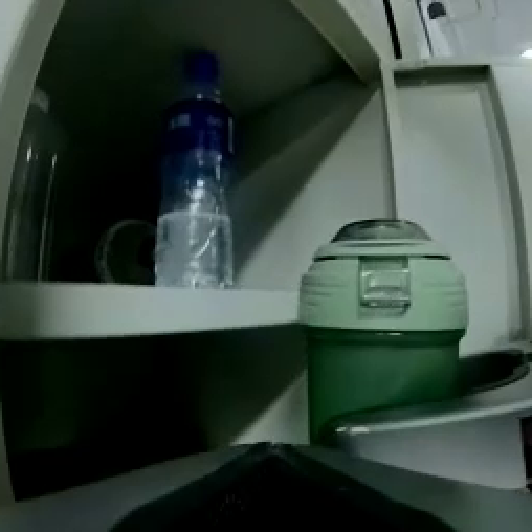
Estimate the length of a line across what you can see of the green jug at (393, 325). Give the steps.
Physical size ≈ 7.2 cm
Endpoints: (305, 334), (466, 319)
Apparent size = sqrt((466 - 305)^2 + (334 - 319)^2) = 162 px
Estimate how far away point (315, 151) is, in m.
0.311
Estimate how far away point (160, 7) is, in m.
0.200
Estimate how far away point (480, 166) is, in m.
0.226
